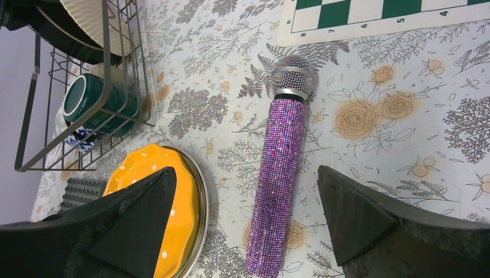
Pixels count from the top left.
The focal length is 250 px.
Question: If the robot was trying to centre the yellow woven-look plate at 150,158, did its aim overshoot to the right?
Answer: Yes

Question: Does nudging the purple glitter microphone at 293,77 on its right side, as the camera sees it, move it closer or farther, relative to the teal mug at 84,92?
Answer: Closer

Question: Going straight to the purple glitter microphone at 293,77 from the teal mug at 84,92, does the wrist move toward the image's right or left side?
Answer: Right

